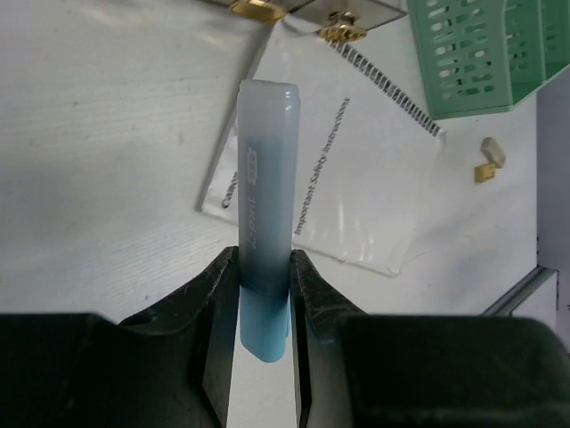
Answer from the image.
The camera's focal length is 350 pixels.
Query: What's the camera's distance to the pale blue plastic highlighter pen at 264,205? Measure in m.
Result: About 0.123m.
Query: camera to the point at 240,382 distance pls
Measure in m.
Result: 0.309m or so.
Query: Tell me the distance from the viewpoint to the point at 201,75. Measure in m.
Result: 0.257m or so.
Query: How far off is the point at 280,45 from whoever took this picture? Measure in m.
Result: Approximately 0.270m.
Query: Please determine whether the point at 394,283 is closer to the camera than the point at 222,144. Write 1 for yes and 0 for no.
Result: 0
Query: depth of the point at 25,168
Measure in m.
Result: It's 0.205m away.
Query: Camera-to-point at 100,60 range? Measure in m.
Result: Looks like 0.219m.
